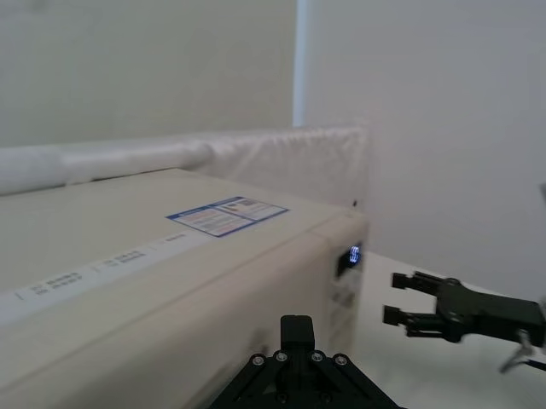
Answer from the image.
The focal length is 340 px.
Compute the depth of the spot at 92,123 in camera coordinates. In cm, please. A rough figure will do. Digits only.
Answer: 49
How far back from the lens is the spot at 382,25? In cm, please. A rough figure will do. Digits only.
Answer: 81
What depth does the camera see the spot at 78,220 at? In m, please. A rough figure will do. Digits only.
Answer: 0.27
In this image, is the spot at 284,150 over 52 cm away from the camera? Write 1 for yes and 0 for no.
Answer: 1
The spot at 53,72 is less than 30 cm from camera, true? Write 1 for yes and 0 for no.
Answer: 0
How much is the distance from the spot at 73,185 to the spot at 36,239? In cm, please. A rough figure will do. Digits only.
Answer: 16
